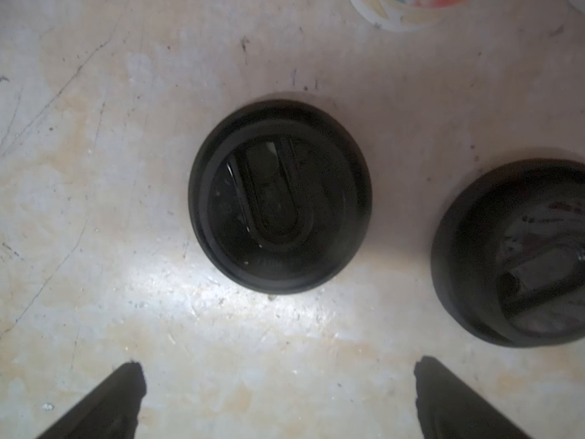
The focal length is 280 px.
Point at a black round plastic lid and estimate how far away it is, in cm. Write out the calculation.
Pixel: (280, 187)
Edges: (189, 205), (370, 187)
Span in the image = √((370 - 189)² + (205 - 187)²) = 182 px
Real span ≈ 8.6 cm
Depth = focal length × real span / span in the image = 280 × 8.6 / 182 = 13.2 cm
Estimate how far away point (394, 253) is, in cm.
14.9
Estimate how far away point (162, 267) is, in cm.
15.8
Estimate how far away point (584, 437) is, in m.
0.165
